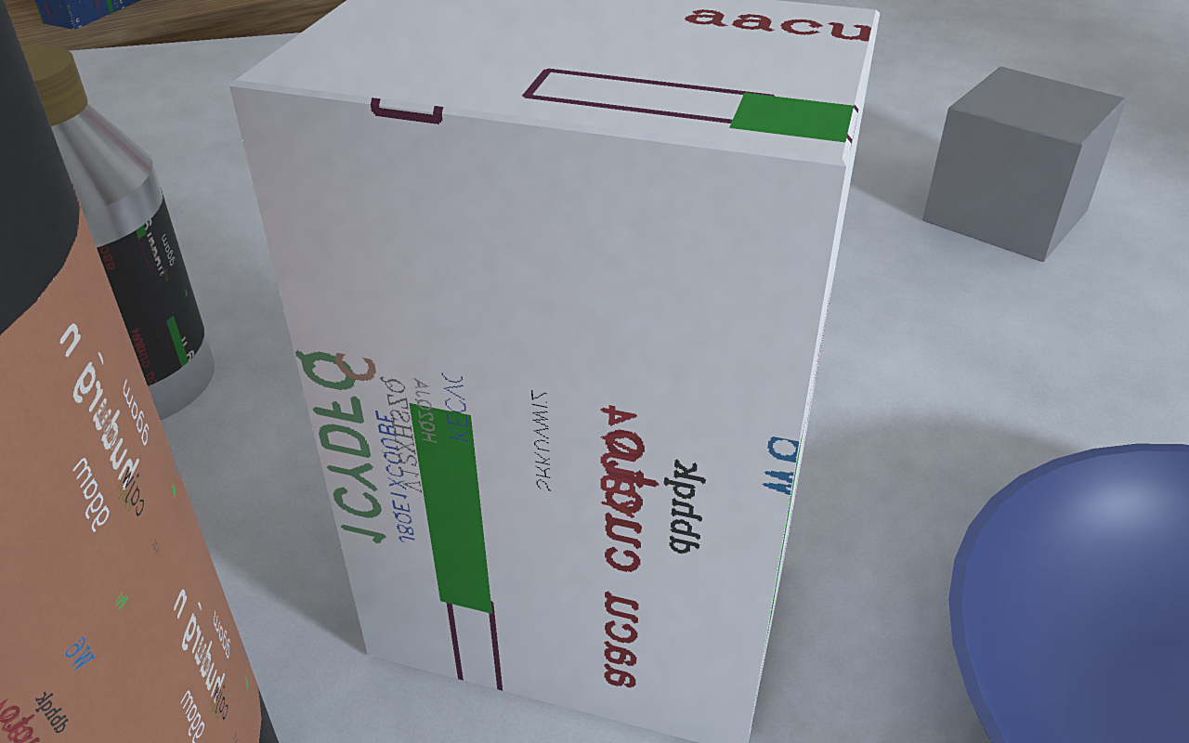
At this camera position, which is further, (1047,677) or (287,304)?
(1047,677)

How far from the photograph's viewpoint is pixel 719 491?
190mm

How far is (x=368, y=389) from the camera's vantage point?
0.660 ft

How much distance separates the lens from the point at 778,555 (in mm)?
197

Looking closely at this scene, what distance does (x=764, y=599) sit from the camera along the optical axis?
20.6 cm

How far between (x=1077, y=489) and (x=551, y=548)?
0.15 m

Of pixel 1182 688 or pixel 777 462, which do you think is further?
pixel 1182 688

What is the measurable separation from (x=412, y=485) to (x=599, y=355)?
6.1 centimetres

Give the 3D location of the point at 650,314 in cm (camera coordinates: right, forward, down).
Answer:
(0.9, 17.0, -1.0)

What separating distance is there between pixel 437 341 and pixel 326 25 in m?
0.06

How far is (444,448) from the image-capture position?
20.5 cm

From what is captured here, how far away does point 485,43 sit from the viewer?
17.8cm

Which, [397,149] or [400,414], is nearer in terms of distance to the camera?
[397,149]

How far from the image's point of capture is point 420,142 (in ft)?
0.53

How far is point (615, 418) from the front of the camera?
0.19 metres

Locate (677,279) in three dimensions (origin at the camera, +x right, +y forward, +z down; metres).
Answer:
(0.013, 0.164, -0.015)

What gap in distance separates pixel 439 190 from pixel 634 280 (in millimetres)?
35
